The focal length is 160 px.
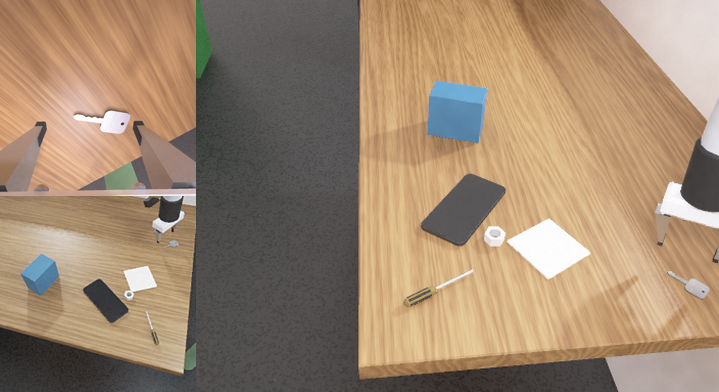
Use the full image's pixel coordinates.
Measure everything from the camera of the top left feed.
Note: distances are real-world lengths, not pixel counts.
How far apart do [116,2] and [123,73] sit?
0.054m

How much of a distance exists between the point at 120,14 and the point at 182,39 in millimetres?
56

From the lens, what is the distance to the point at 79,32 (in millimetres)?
116

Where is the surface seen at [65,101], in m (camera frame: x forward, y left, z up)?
(0.143, 0.031, -0.003)

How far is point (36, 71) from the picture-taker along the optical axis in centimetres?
12.6

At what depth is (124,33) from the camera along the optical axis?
12.1 centimetres

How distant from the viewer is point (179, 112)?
0.552ft

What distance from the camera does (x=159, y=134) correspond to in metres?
0.181

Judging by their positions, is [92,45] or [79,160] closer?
[92,45]

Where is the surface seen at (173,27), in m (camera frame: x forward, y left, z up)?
(0.124, -0.059, 0.056)

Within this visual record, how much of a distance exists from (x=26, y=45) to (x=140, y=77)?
98mm

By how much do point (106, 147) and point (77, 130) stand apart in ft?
0.140

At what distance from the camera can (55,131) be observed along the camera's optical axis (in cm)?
15.9

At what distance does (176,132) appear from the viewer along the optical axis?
18.3 centimetres

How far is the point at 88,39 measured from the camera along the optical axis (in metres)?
0.119

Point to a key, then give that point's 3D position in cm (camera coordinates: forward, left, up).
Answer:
(108, 120), at (15.7, -1.1, -2.3)
